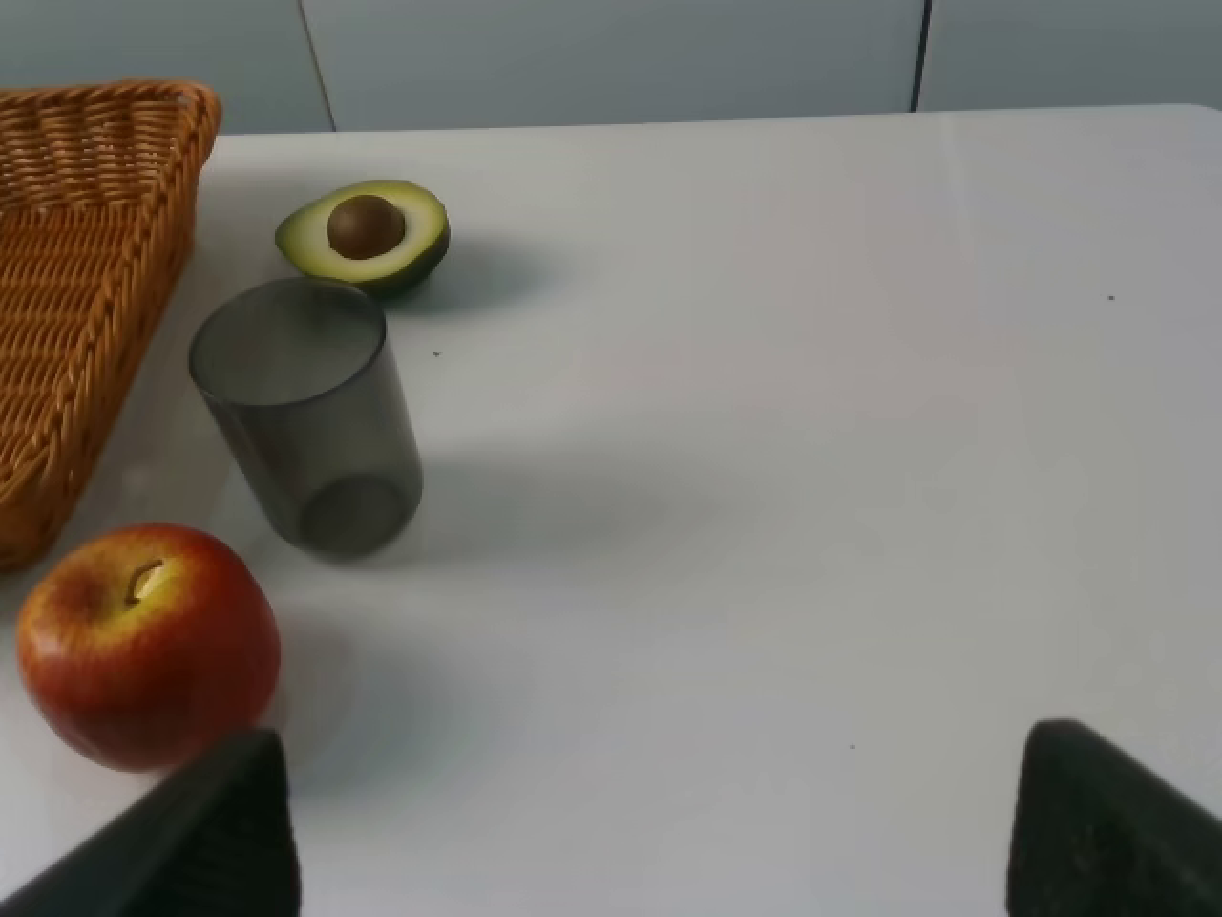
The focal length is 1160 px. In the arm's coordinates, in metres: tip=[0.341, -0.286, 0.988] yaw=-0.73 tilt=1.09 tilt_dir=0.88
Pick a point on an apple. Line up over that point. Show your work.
Apple: pixel (146, 635)
Where the gripper would land: below the picture
Gap right in the picture ≈ -0.156 m
Gap up in the picture ≈ 0.138 m
Picture right, in the arm's axes = (cos(yaw), sin(yaw)) = (cos(-0.73), sin(-0.73)) = (0.745, -0.667)
Picture up, in the arm's axes = (-sin(yaw), cos(yaw)) = (0.667, 0.745)
Move = gap right × picture right + gap up × picture up = -0.156 × (0.745, -0.667) + 0.138 × (0.667, 0.745) = (-0.024, 0.207) m
Goal = tip + move = (0.341, -0.286) + (-0.024, 0.207) = (0.317, -0.079) m
Length of the move = √((-0.024)² + 0.207²) = 0.208 m
Already lined up (within 0.02 m)? 0.208 ≥ 0.02, so no
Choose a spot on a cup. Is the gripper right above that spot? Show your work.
Cup: pixel (294, 373)
Where the gripper would land: below the picture
Gap right in the picture ≈ -0.122 m
Gap up in the picture ≈ 0.237 m
Picture right, in the arm's axes = (cos(yaw), sin(yaw)) = (cos(-0.73), sin(-0.73)) = (0.745, -0.667)
Picture up, in the arm's axes = (-sin(yaw), cos(yaw)) = (0.667, 0.745)
Move = gap right × picture right + gap up × picture up = -0.122 × (0.745, -0.667) + 0.237 × (0.667, 0.745) = (0.067, 0.258) m
Goal = tip + move = (0.341, -0.286) + (0.067, 0.258) = (0.408, -0.028) m
Length of the move = √(0.067² + 0.258²) = 0.267 m
Lined up (within 0.02 m)? 0.267 ≥ 0.02, so no
